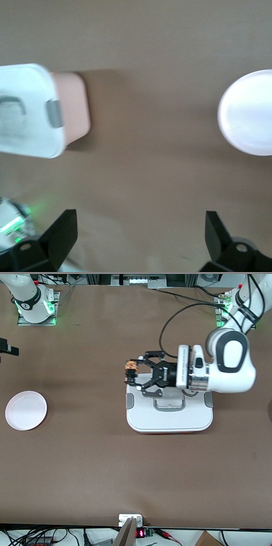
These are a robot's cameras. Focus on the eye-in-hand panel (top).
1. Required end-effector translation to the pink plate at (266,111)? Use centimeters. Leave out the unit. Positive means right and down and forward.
(+25.1, -7.7, +31.9)
